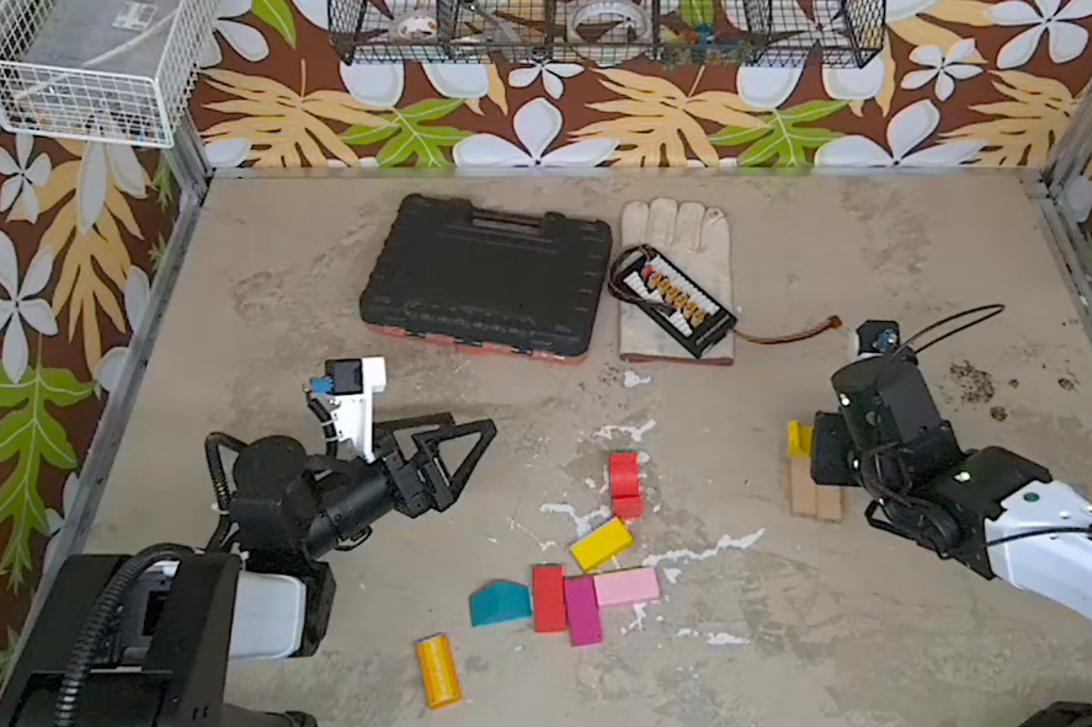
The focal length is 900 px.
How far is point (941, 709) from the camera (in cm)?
81.4
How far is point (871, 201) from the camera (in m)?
1.208
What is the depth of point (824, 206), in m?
1.206
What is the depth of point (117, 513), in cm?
93.2
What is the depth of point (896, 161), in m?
1.263
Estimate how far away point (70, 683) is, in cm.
41.9
